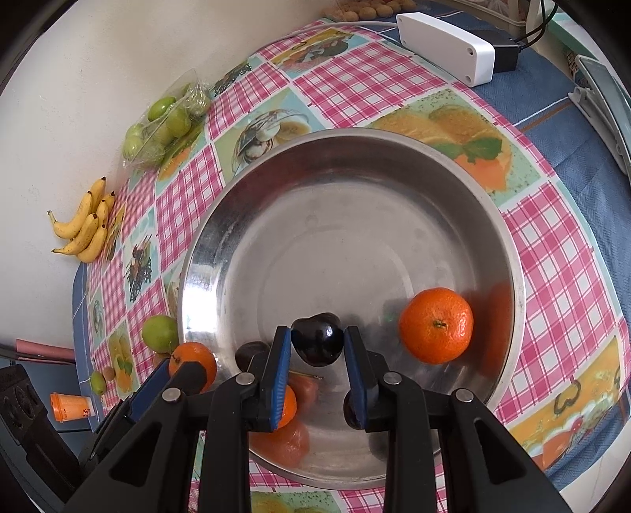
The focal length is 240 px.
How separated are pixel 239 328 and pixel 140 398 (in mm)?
101

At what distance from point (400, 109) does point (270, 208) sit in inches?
5.67

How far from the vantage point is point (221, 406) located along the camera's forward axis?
62mm

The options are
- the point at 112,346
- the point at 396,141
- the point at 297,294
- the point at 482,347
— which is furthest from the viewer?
the point at 112,346

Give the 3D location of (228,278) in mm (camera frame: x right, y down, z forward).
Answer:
(-74, 6, 199)

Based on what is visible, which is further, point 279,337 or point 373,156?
point 373,156

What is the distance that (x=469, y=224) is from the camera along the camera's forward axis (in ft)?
0.379

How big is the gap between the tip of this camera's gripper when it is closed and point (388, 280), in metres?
0.059

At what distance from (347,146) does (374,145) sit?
20mm

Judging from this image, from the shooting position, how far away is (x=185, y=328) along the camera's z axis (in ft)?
0.578

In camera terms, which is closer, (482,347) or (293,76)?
(482,347)

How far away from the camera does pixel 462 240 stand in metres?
0.124

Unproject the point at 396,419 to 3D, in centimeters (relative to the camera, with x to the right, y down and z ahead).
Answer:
(2.5, 4.5, 6.0)

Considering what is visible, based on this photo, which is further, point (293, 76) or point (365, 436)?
point (293, 76)

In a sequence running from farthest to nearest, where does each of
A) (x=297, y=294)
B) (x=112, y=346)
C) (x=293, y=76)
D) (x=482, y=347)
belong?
(x=112, y=346), (x=293, y=76), (x=297, y=294), (x=482, y=347)

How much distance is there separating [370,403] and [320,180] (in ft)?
0.511

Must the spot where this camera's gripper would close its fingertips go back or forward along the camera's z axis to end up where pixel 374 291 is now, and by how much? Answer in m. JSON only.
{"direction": "forward", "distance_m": 0.023}

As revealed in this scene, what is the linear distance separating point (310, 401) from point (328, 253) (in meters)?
0.107

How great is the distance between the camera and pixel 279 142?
21.3 centimetres

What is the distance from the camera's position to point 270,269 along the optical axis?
188 millimetres

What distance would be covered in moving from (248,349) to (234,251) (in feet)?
0.277

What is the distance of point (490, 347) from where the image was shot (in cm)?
9.9

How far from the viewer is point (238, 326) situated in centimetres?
19.0

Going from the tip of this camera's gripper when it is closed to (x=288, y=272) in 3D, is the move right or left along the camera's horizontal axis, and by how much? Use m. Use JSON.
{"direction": "left", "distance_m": 0.020}

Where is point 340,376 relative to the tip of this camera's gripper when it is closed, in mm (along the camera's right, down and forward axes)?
(17, 34, 22)

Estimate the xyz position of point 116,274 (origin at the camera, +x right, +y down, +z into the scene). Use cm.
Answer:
(-35.5, 0.6, 32.7)

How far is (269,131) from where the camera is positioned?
0.727 ft
